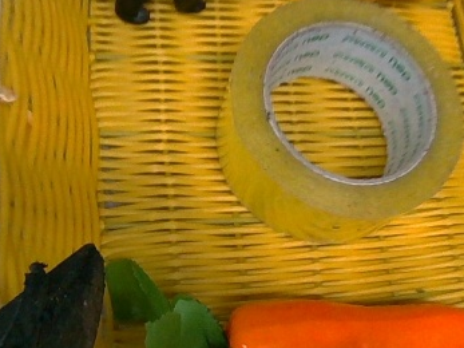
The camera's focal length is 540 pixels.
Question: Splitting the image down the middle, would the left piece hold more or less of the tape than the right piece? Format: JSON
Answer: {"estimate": "less"}

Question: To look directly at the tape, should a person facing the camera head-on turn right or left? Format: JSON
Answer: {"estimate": "left"}

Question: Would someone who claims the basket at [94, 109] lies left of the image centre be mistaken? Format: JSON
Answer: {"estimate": "no"}

